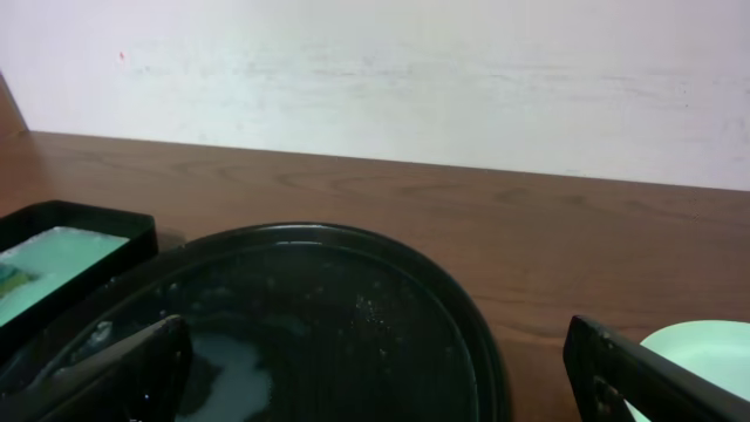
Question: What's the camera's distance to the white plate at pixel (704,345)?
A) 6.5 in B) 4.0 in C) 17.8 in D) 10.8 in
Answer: D

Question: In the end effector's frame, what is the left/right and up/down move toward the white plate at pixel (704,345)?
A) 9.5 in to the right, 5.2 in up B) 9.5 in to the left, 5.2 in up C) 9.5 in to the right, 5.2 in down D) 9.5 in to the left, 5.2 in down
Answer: C

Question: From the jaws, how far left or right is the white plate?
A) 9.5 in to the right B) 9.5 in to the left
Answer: A

